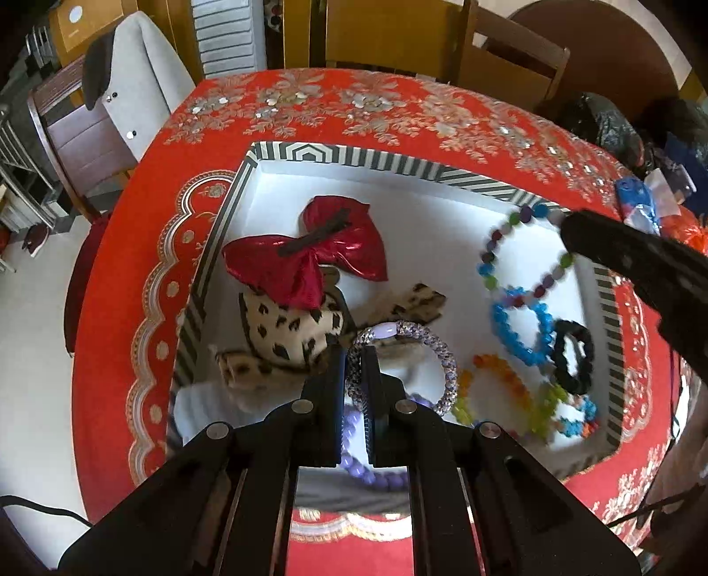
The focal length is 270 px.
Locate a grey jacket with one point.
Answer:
[128,84]

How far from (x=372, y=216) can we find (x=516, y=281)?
0.419 ft

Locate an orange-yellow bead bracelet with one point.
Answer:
(500,385)

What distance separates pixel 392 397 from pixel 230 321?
117mm

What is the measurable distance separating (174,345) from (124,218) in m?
0.145

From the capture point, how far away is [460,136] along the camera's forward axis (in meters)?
0.264

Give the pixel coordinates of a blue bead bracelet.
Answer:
[522,328]

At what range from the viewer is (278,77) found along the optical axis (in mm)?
286

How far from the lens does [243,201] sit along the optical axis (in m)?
0.179

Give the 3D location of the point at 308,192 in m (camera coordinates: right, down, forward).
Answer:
(-0.033, -0.076, 0.202)

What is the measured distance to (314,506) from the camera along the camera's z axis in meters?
0.100

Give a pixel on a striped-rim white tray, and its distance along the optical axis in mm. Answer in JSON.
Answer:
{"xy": [349, 160], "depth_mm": 189}

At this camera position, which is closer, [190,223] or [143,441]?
[143,441]

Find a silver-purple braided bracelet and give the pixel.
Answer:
(442, 359)

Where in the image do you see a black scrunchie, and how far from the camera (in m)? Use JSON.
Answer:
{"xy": [573, 359], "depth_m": 0.174}

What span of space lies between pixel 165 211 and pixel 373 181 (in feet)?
0.595

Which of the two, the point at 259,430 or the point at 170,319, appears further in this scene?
the point at 170,319

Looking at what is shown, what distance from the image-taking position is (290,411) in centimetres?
7.6

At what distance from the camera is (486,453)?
57 millimetres

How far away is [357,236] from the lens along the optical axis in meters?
0.166

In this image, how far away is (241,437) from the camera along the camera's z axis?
0.069 meters

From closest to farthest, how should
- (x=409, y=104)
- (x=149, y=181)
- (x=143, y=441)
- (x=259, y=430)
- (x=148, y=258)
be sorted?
(x=259, y=430) → (x=143, y=441) → (x=148, y=258) → (x=149, y=181) → (x=409, y=104)

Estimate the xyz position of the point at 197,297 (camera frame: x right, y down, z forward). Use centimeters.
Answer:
(-8.5, 0.4, 13.5)
